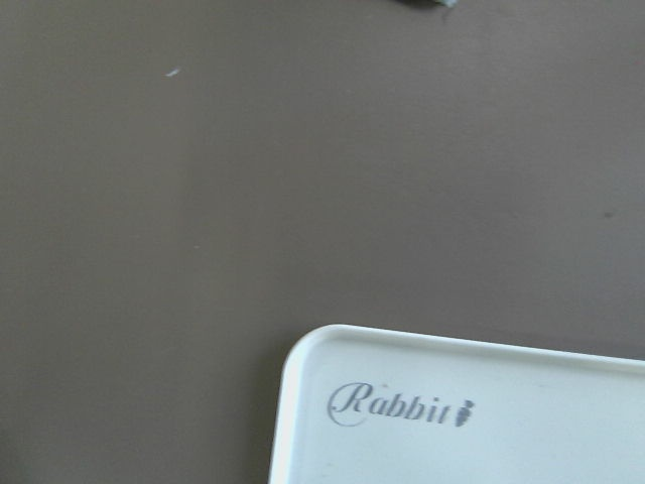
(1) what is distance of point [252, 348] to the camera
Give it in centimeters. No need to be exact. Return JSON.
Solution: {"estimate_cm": 30}
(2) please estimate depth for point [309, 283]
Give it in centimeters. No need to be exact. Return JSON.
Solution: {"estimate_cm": 30}
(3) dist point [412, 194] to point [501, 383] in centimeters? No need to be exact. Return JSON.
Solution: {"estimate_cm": 13}
